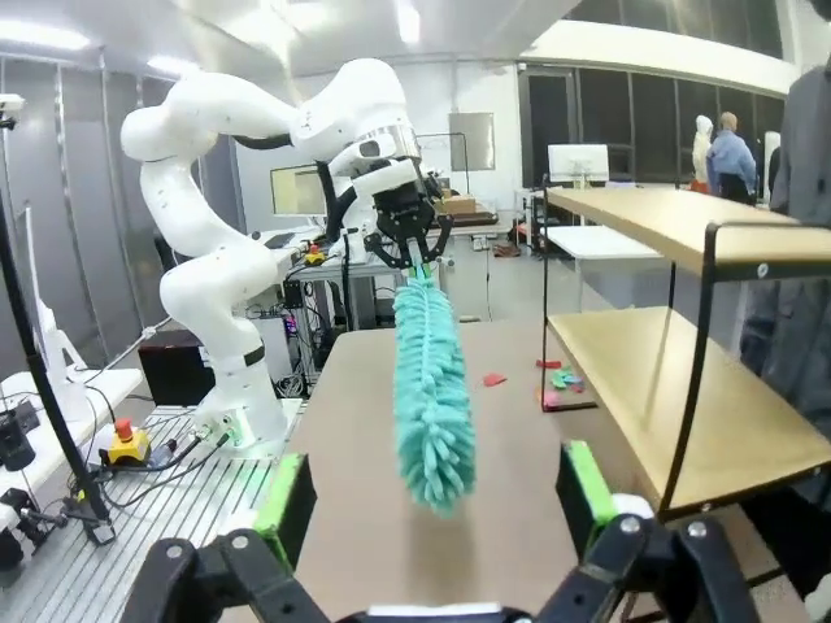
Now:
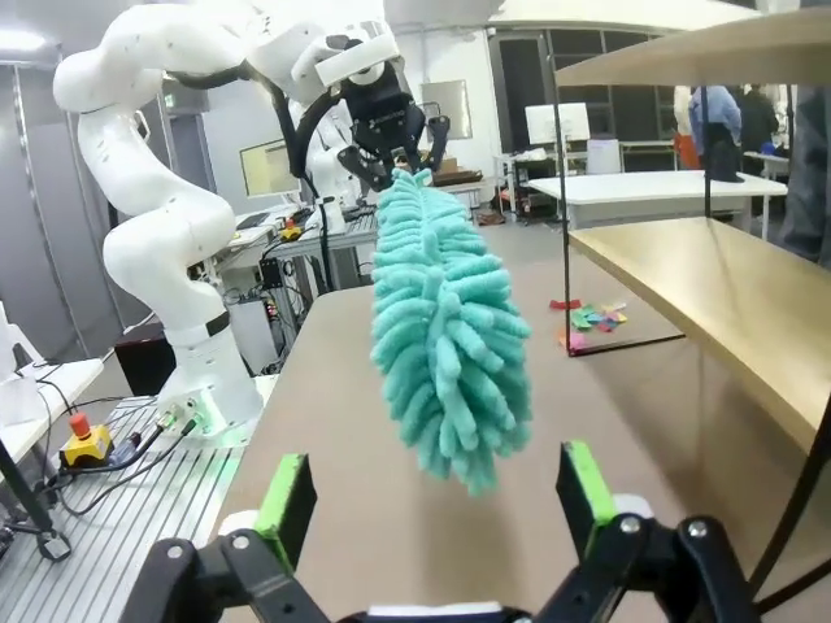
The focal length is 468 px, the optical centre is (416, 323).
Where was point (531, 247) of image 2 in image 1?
[541, 288]
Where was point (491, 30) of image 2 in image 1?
[521, 65]
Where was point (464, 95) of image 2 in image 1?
[490, 128]
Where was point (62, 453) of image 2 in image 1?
[105, 452]
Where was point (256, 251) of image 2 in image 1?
[280, 271]
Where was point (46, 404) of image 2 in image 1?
[92, 408]
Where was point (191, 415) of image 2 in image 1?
[225, 430]
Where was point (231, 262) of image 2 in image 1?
hidden
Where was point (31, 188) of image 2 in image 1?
[65, 186]
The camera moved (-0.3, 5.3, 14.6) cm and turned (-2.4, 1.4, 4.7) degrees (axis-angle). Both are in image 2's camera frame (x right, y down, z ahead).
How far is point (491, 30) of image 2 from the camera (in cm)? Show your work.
In image 1: (521, 65)
Lens distortion: too large to triangulate
Estimated depth ≈ 554.6 cm
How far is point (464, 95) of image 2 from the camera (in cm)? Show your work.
In image 1: (490, 128)
Lens distortion: too large to triangulate
Estimated depth ≈ 578.1 cm
